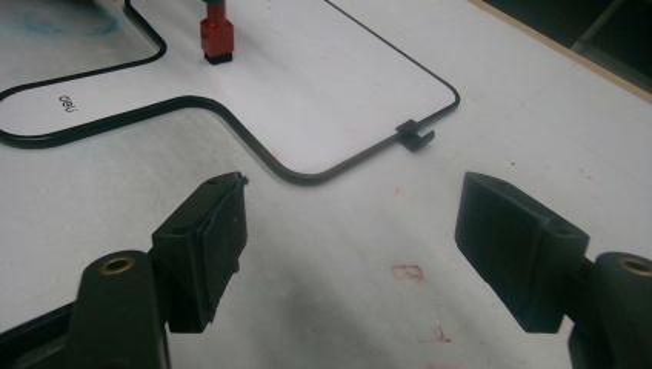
How far away does the spot at (435,334) sit from the point where this was shot?
A. 13 centimetres
B. 126 centimetres
C. 59 centimetres
D. 28 centimetres
A.
Distance to the spot at (617,108) exceeds distance to the spot at (136,185) by how much?
A. 11 centimetres
B. 16 centimetres
C. 8 centimetres
B.
Please tell me the depth of the spot at (25,192) as seen from the camera.
A. 13 centimetres
B. 8 centimetres
A.
Which is further into the scene, the spot at (612,169) or the spot at (143,189)?
A. the spot at (143,189)
B. the spot at (612,169)
B.
Tell me the distance from the viewpoint to the spot at (563,17).
A. 136 centimetres
B. 63 centimetres
A.
Measure the spot at (25,192) to the spot at (143,189), straight line.
A. 4 centimetres
B. 1 centimetre
C. 9 centimetres
D. 2 centimetres
A.
What's the straight distance from the spot at (563,17) over to the spot at (612,169)?
A. 78 centimetres
B. 153 centimetres
B.
